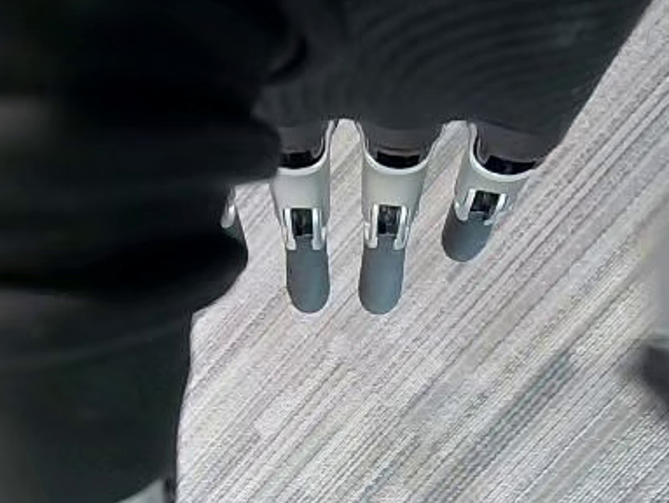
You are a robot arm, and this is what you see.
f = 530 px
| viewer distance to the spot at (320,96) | 76 mm. |
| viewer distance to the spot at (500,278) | 612 mm. |
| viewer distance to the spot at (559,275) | 584 mm. |
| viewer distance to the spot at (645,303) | 537 mm. |
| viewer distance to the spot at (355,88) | 76 mm. |
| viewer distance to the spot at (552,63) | 74 mm. |
